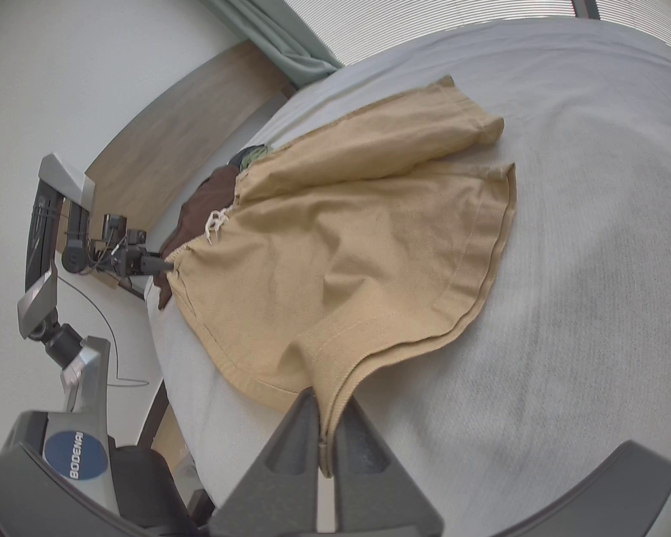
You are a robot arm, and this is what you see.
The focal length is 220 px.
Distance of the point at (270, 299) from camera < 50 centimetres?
yes
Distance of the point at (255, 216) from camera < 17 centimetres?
no
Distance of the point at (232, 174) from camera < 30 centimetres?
no
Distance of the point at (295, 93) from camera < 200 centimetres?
yes
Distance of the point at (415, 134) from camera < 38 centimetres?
yes
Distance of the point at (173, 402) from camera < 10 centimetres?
no
